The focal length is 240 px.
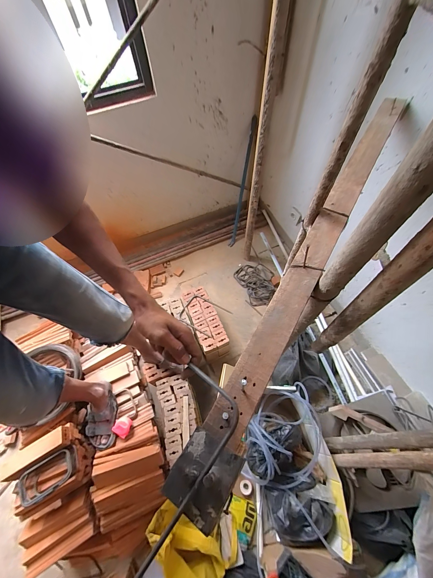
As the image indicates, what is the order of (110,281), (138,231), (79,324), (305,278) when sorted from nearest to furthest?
1. (110,281)
2. (305,278)
3. (79,324)
4. (138,231)

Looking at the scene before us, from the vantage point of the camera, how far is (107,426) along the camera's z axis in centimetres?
99.1

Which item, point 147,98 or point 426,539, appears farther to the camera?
point 147,98

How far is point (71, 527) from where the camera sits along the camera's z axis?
81.4 cm

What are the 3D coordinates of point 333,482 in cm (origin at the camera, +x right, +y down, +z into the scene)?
(43.6, 72.3, 90.0)

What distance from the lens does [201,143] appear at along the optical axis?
129.9 cm

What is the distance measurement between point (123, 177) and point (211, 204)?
24.90 inches

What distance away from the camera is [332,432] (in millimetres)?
1081

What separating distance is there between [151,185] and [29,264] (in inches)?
38.28

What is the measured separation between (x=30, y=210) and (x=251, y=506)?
1287mm

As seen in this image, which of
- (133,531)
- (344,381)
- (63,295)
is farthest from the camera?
(344,381)

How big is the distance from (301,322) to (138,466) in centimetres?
79.6

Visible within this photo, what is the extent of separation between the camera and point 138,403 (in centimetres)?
107.2

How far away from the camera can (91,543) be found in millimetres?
874

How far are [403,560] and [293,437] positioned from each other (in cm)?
46.6

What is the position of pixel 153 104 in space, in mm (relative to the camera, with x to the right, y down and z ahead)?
(-286, -836, 1088)

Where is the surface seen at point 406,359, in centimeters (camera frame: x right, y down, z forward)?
(83.8, 30.9, 105.9)

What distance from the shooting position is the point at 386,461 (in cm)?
71.3

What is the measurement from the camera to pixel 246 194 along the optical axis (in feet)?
5.46

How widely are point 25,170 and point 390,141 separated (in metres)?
0.99

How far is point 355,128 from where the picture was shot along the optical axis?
37.4 centimetres

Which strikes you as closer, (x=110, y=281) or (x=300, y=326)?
(x=110, y=281)
